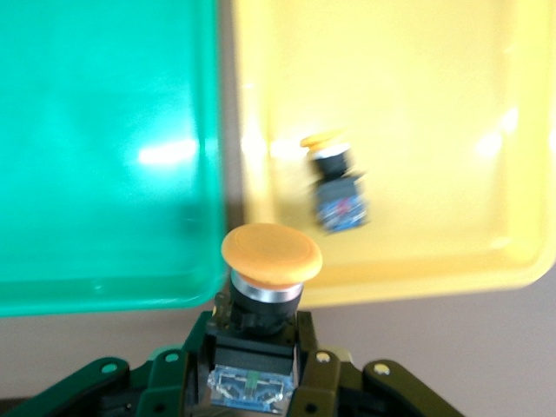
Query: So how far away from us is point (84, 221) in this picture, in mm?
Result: 268 mm.
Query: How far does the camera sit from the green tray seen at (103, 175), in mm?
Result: 266 mm.
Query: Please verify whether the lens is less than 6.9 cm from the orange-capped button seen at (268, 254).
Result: No.
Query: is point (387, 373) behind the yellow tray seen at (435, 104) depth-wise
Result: No.
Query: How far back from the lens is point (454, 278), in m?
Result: 0.286 m.
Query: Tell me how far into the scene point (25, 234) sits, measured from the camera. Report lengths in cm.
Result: 26.4 cm.
